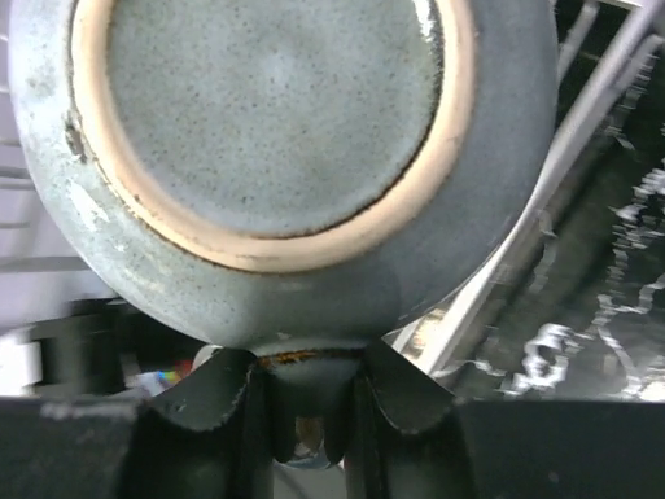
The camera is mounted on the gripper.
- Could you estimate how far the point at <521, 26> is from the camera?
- 7.5 centimetres
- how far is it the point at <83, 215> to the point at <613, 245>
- 30.9 centimetres
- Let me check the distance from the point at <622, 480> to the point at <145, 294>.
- 6.9 centimetres
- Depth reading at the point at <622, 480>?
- 3.2 centimetres
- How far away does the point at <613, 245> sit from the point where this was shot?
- 30.6 centimetres
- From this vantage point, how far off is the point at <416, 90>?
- 7.0 centimetres
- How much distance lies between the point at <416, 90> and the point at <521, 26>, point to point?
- 2.0 centimetres
